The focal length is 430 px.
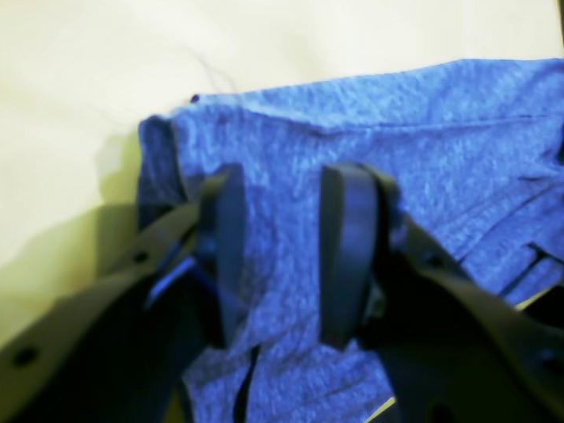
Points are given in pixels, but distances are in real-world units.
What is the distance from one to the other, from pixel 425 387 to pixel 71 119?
4.82 inches

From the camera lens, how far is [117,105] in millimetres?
141

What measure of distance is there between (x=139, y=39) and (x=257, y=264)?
93 mm

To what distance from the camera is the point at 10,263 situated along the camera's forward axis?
129mm

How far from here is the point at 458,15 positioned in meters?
0.244

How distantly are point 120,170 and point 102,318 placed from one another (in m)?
0.086

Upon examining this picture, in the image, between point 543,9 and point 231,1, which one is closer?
point 231,1

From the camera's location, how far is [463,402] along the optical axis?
6.8 centimetres

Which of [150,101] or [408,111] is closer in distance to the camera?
[150,101]

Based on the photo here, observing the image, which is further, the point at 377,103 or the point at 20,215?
the point at 377,103

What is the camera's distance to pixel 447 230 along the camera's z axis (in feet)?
0.868

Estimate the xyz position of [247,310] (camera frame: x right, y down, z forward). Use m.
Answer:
(-0.014, 0.040, 0.175)

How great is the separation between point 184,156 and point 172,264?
0.068 m

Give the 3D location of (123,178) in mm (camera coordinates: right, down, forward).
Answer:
(-53, -11, 146)

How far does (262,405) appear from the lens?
0.188 metres

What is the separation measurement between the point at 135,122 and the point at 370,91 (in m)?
0.113

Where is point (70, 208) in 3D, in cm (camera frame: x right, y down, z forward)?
(-6.6, -0.1, 13.7)

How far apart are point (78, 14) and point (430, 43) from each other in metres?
0.177

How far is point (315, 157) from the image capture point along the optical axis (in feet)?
0.617

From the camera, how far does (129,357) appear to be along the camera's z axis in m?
0.075

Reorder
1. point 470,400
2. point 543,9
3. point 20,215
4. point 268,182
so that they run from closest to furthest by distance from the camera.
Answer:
point 470,400 → point 20,215 → point 268,182 → point 543,9

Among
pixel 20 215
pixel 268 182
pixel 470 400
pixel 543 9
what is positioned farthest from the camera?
pixel 543 9

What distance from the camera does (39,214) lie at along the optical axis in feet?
0.432
